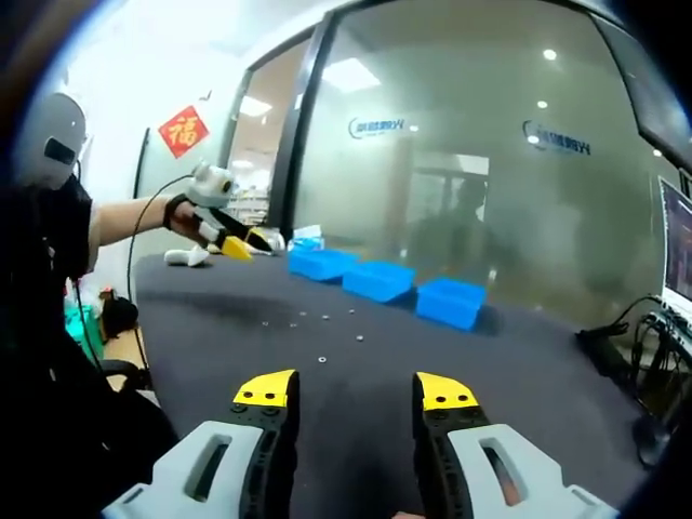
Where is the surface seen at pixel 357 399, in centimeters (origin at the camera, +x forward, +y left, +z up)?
(18.7, 0.0, -12.3)

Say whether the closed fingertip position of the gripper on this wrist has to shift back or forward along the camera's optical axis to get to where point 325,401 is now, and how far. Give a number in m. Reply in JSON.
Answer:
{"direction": "forward", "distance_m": 0.051}

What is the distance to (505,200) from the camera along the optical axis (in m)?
0.540

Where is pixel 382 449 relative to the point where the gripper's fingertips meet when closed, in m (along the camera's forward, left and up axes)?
(0.004, -0.008, -0.082)

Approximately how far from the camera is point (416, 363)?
0.257m

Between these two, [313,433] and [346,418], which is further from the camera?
[346,418]

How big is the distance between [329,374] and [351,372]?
0.025 meters

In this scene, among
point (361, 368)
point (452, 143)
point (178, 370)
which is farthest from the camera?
point (452, 143)

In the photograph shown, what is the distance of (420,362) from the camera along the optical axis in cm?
25.9

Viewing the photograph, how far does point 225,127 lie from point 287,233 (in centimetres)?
126.3

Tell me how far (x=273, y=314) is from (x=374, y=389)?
0.672ft

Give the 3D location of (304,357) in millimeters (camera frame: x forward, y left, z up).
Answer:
(243, 60, -103)

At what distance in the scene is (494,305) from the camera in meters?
0.530

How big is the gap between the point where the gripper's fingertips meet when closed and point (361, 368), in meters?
0.124

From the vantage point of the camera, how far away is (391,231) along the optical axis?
76.8 centimetres

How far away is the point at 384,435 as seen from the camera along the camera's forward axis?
14.6 cm

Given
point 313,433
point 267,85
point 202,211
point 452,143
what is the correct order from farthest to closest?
1. point 267,85
2. point 452,143
3. point 202,211
4. point 313,433

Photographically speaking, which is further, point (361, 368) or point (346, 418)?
point (361, 368)

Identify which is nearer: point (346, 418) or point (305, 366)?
point (346, 418)

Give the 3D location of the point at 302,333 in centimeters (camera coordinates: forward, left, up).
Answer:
(29.6, 7.4, -9.0)

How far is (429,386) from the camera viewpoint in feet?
0.286

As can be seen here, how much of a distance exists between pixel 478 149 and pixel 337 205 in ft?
1.850

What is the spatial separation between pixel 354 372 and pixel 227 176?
33.7 centimetres

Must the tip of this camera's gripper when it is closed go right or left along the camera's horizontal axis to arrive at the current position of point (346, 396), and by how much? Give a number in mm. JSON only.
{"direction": "left", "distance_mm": 21}

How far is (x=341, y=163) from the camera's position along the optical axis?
0.858 m

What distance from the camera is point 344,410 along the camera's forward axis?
6.74 inches

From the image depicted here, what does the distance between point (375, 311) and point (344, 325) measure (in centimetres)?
9.0
